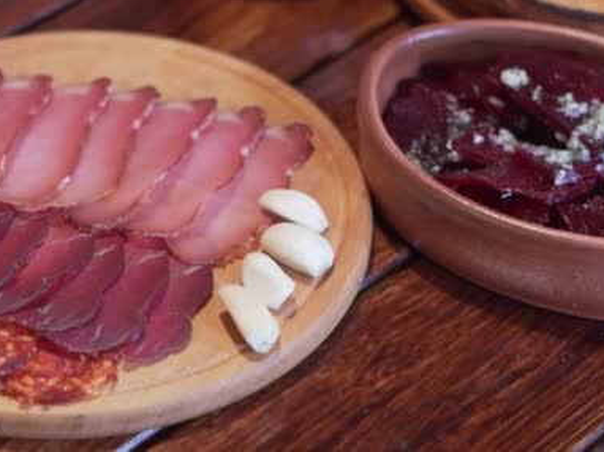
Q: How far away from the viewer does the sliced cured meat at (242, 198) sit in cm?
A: 68.9
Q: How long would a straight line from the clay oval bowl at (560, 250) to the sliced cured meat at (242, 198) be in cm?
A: 13.8
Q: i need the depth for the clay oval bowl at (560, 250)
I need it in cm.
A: 62.9
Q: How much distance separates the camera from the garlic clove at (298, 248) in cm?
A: 65.5
